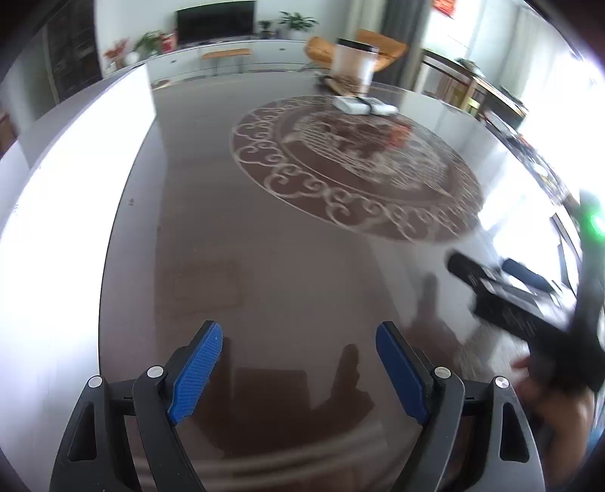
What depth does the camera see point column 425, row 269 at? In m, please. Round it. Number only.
0.17
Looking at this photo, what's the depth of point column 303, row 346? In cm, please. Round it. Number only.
13
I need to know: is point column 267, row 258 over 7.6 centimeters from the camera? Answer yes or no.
yes
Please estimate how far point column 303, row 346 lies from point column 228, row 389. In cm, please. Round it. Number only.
5
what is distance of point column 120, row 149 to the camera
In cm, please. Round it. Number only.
17
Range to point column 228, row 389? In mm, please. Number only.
116
